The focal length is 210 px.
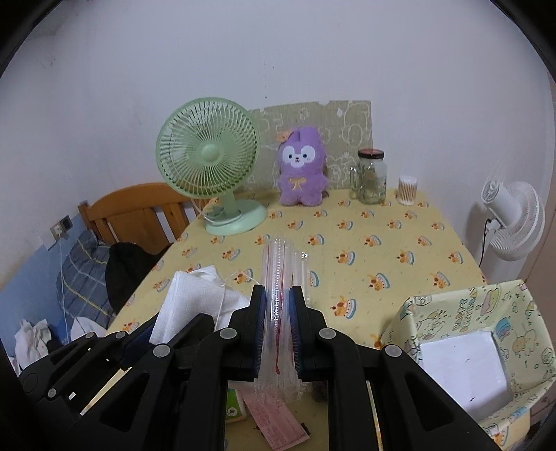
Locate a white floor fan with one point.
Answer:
(514,222)

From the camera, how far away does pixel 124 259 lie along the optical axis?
718 millimetres

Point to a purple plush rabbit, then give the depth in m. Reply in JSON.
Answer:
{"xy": [303, 172], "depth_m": 0.544}

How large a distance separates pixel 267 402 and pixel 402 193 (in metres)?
0.571

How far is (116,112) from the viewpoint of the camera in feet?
1.927

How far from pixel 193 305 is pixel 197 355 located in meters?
0.058

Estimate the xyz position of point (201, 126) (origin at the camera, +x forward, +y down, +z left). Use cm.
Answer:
(35.4, -21.6, 14.4)

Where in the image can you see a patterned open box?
[487, 312]

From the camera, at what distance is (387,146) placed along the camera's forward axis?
549 mm

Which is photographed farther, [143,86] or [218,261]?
[143,86]

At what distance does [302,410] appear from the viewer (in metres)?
0.181

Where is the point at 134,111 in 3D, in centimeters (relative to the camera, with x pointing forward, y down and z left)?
(58.5, -49.8, 55.1)

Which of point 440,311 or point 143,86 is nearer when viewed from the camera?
point 440,311

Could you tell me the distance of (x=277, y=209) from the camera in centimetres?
60.1

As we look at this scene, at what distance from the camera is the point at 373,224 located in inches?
18.17

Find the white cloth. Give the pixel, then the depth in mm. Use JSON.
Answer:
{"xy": [198, 298], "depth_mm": 123}

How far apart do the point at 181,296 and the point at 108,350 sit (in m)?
0.060

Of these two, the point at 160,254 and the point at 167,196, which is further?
the point at 160,254

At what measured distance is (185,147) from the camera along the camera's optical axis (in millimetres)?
363

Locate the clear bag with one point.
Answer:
(278,264)

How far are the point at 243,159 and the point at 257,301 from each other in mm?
386

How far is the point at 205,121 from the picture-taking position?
35.1 cm
